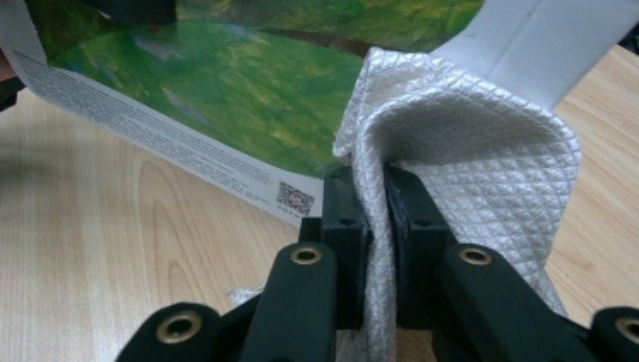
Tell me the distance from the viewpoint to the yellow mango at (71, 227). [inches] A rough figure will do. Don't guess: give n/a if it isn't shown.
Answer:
n/a
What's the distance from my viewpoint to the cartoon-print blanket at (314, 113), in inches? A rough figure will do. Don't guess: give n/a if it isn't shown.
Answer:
n/a
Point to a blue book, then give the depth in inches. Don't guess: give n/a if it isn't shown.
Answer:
n/a
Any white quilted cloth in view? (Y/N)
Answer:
Y
